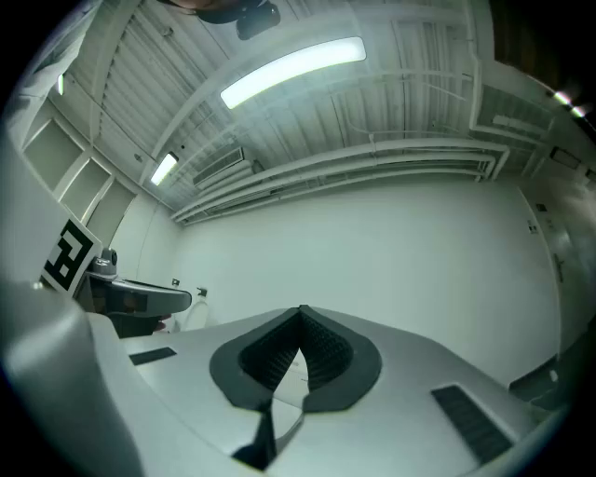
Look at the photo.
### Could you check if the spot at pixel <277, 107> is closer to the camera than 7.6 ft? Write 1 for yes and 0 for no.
1

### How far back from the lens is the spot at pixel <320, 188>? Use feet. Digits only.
5.2

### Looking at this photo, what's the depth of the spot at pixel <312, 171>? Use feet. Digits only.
4.7

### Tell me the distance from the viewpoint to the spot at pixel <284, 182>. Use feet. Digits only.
5.2

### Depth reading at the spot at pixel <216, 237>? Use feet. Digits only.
7.3

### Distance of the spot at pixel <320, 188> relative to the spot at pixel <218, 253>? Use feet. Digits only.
5.8

